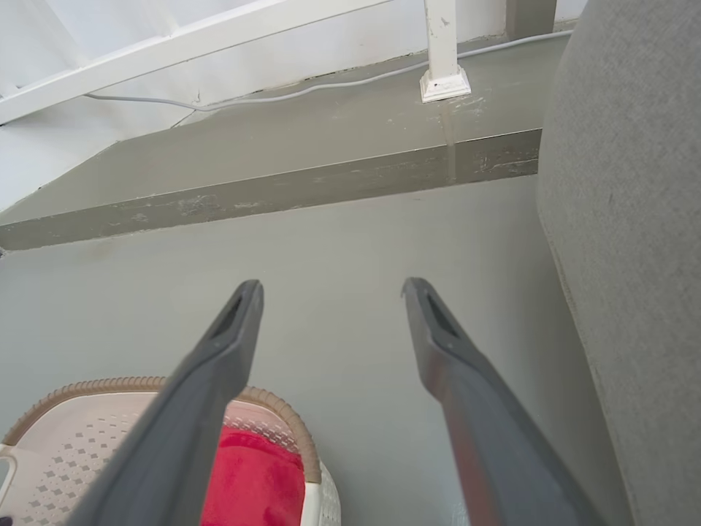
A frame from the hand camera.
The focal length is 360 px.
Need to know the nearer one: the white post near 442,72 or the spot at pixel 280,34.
the white post near 442,72
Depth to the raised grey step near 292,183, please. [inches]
21.7 inches
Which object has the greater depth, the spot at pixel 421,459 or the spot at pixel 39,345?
the spot at pixel 39,345
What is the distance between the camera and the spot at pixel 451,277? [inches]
17.3 inches
